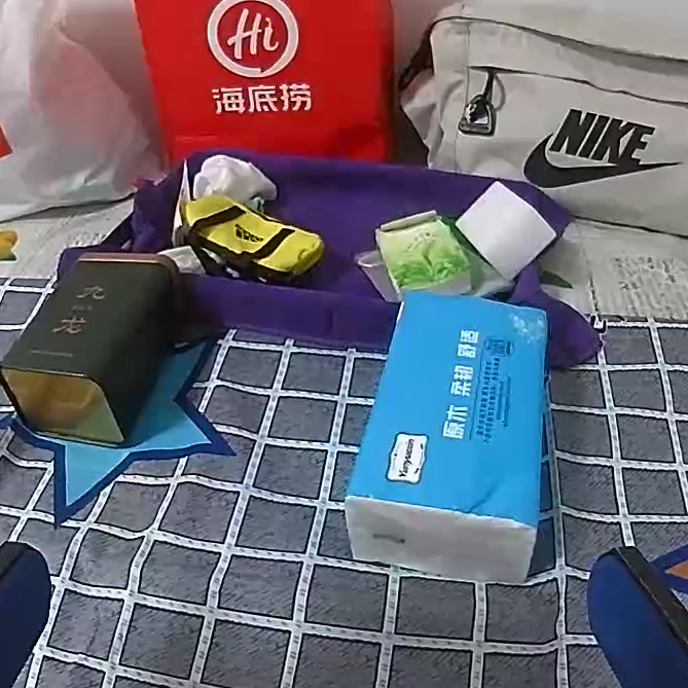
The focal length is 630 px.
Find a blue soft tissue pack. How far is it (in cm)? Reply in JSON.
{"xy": [457, 433], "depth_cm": 29.1}
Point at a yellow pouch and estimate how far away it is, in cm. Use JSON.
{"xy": [251, 244], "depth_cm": 46.9}
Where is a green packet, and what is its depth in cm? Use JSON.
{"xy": [421, 257], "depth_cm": 44.3}
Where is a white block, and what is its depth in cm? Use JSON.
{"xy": [503, 227], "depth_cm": 42.4}
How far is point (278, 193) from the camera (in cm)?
58.2
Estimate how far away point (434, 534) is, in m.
0.277
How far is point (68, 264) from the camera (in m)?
0.444
